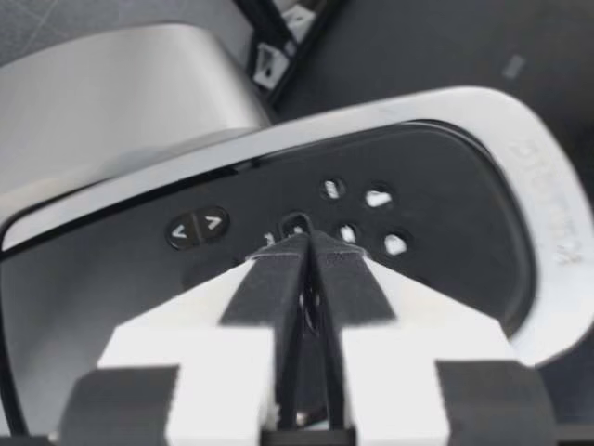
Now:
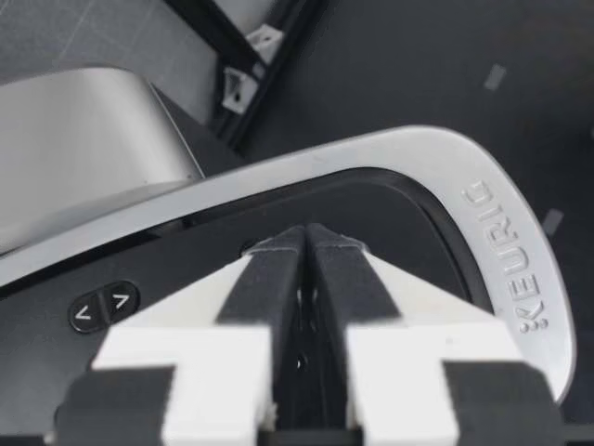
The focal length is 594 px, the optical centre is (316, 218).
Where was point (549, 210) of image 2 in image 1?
hidden
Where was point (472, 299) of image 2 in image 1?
[515, 252]
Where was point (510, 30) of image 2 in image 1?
[529, 53]
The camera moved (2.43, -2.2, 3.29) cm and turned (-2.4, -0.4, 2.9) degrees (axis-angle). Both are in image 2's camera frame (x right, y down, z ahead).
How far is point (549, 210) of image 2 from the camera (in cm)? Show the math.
Same point in image 1: hidden, so can't triangulate
Depth by eye ≈ 41.7 cm
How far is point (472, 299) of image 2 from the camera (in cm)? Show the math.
Same point in image 1: (515, 252)
Lens distortion: small
With the camera's turn undone = (515, 252) rotated by (2.4, 0.4, -2.9) degrees = (520, 217)
Shift in y = 217 − 299 = -82 px
Pixels from centre = 217 − 218 = -1 px
Depth = (focal length × move down − pixels from centre × move ahead) / shift = (594 × (-2.2) − (-1) × 3.29) / (-82) = (-1306.8 − (-3.29)) / (-82) = -1303.51 / (-82) = 15.9 cm
